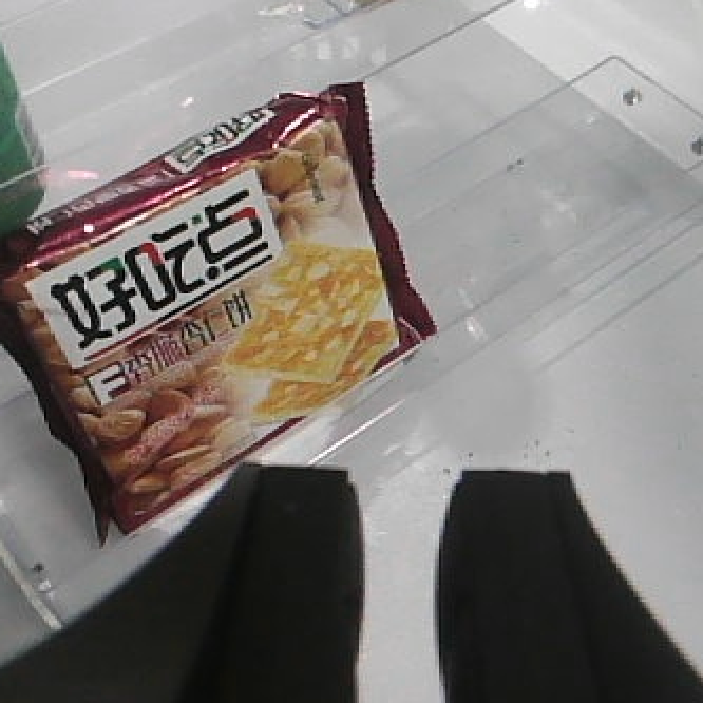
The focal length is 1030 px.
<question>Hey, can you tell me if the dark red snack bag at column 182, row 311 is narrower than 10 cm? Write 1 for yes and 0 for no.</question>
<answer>0</answer>
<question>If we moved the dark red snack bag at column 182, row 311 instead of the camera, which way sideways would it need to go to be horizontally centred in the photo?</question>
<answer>right</answer>
